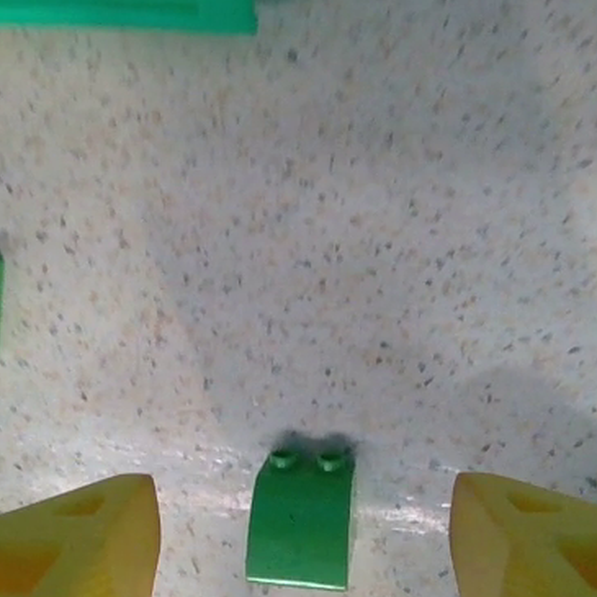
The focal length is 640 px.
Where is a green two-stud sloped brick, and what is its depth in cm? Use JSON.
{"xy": [301, 519], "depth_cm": 19.9}
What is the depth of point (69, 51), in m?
0.22
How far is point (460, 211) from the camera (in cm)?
20.6
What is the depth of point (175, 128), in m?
0.22
